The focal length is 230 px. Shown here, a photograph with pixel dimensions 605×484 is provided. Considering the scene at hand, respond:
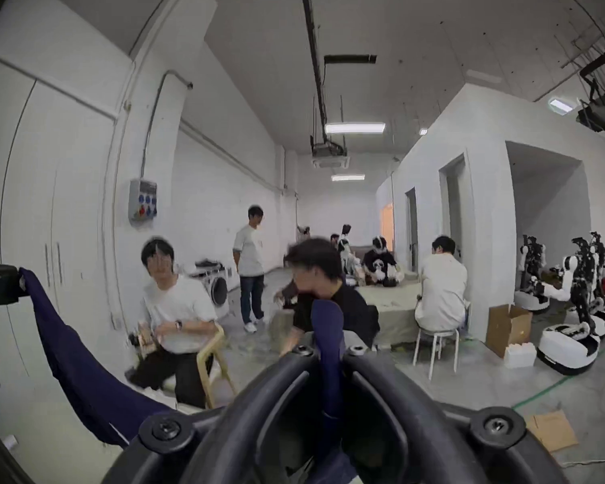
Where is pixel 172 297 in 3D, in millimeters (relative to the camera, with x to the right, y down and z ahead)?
(-776, 330, 1210)

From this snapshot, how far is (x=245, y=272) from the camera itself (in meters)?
2.969

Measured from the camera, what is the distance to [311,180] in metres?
9.106

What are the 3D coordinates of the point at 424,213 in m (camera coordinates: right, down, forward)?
(2.239, -0.531, 3.775)

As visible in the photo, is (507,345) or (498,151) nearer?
(507,345)

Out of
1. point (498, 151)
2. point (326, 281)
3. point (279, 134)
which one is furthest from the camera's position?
point (279, 134)

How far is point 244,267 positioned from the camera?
2.971 m

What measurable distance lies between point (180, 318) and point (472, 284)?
291.7 cm

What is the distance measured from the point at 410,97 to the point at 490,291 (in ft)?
20.131

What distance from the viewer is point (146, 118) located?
1.810 meters

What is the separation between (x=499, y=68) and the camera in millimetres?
3011

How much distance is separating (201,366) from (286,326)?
1353 millimetres

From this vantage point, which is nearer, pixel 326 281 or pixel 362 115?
pixel 326 281

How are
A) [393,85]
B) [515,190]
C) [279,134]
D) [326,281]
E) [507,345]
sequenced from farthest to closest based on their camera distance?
[279,134], [393,85], [515,190], [507,345], [326,281]

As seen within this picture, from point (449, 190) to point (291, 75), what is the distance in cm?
461.2

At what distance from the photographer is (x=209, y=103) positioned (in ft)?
13.298

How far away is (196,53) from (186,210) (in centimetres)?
254.9

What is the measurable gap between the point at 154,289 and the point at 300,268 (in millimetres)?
958

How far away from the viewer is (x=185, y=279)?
1313 mm

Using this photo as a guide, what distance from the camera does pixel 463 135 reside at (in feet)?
7.054

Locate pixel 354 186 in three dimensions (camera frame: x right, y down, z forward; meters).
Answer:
(2.009, -2.213, 8.680)

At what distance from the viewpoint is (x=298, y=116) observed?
6.911 m

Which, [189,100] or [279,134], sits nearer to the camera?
[189,100]
